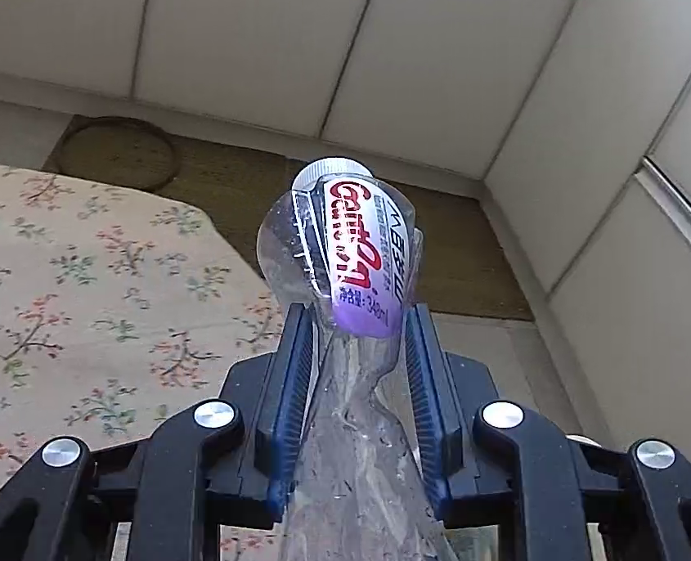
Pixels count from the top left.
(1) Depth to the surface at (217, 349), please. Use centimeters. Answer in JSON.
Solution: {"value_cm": 39.0}
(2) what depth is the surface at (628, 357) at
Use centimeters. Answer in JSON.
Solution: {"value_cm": 66.9}
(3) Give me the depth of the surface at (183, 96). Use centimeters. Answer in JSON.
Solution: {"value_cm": 92.3}
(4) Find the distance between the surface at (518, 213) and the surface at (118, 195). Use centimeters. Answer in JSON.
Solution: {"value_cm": 79.3}
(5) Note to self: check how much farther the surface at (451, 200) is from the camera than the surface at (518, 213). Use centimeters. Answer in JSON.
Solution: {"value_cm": 18.7}
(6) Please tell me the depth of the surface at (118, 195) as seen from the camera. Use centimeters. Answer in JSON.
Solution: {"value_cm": 45.7}
